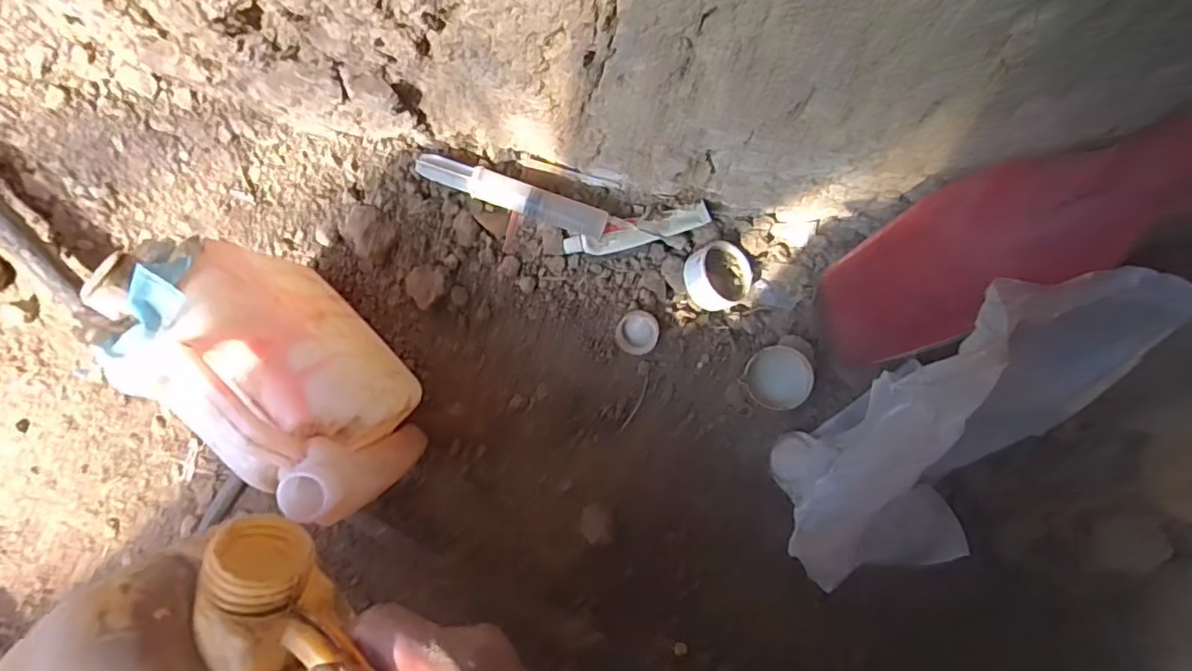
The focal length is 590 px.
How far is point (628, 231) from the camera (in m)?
0.43
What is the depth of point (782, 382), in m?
0.43
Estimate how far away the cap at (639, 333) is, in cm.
44.4
